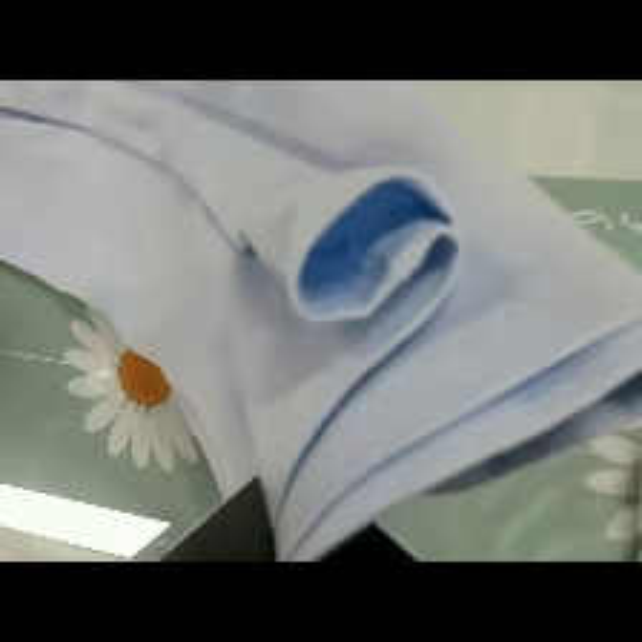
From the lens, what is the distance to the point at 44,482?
1.520 ft

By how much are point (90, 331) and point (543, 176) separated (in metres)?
0.283

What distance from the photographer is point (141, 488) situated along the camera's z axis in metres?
0.441

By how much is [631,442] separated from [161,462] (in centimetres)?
27.6

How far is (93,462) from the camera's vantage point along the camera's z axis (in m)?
0.449

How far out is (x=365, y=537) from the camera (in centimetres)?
14.3

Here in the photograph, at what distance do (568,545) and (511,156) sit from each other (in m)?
0.211

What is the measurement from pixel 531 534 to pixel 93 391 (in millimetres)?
285

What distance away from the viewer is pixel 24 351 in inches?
17.65

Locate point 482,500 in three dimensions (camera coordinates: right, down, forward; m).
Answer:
(0.116, 0.082, 0.374)

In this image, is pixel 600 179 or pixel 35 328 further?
pixel 35 328

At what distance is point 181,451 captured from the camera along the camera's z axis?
0.426 m

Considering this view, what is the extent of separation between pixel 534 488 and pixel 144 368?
24.3 cm

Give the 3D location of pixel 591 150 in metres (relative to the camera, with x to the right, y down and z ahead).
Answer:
(0.147, -0.097, 0.310)

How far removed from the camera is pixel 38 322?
440 millimetres

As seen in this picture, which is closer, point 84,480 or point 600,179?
point 600,179

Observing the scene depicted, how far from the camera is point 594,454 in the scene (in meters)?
0.348

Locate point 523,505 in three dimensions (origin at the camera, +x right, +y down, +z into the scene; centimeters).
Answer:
(13.6, 8.3, 36.7)

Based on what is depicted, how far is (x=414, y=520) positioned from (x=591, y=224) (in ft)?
0.619

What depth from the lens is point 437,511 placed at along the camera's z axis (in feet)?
1.257
